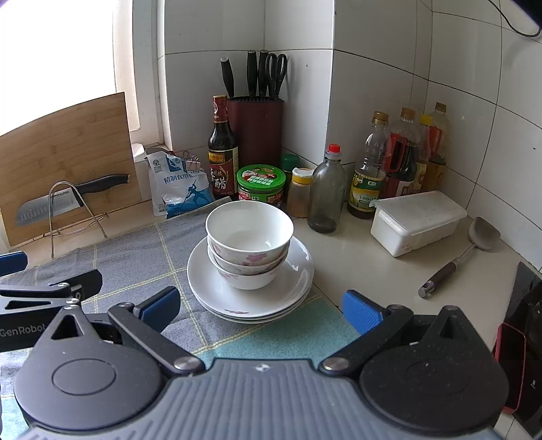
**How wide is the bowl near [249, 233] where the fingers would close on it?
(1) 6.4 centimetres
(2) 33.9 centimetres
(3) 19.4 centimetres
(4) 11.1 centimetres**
4

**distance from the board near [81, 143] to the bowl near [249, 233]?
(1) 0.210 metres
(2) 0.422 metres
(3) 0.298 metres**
2

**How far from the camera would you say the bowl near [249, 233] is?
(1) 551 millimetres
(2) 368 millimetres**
2

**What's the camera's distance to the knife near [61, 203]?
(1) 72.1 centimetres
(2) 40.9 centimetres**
2

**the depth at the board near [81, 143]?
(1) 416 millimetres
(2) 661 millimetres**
1

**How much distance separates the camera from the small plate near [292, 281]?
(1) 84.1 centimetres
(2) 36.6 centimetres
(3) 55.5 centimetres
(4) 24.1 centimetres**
2

